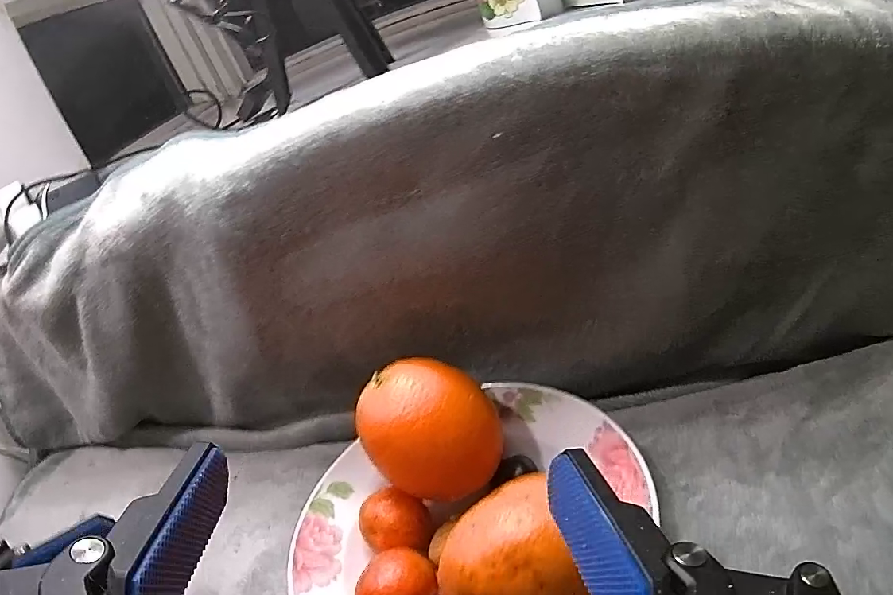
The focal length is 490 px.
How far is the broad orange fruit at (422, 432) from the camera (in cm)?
22.3
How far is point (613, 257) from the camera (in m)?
0.205
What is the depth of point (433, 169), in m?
0.200
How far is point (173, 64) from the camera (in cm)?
86.9
